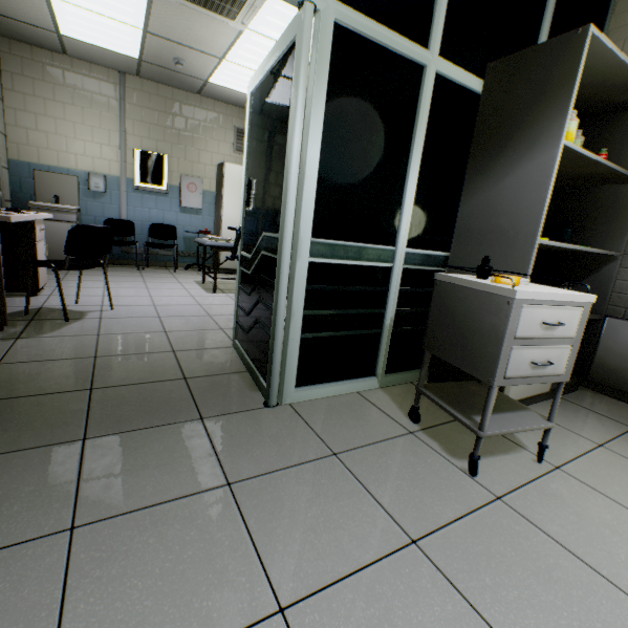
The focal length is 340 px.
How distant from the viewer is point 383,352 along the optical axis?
228 cm

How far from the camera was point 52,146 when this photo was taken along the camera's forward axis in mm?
5505

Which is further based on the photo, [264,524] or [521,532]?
[521,532]

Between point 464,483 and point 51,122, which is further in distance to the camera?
point 51,122

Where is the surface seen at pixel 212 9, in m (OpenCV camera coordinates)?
(-1.10, -3.30, 3.59)

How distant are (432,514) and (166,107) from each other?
736 cm

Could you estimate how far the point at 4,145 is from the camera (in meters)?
5.12

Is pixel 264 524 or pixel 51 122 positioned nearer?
pixel 264 524

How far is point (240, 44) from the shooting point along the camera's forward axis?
14.3ft

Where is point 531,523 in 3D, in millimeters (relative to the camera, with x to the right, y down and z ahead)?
(839, 809, 1304)

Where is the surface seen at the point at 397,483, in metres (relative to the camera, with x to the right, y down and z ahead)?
(0.36, 0.72, 1.44)

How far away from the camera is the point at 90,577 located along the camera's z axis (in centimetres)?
94

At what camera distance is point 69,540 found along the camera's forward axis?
104cm

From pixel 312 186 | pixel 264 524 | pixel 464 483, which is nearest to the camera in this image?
pixel 264 524

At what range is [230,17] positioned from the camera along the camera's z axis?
369cm

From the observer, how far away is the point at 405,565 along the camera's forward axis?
3.54ft

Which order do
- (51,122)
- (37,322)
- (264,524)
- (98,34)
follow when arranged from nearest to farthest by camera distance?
(264,524) → (37,322) → (98,34) → (51,122)

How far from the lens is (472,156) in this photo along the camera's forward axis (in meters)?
2.15

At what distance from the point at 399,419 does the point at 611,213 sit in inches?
88.5

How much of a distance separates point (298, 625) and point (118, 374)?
1.75 metres

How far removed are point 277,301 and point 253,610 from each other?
1228 millimetres

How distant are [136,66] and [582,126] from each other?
623 centimetres

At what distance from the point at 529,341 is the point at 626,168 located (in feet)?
6.61
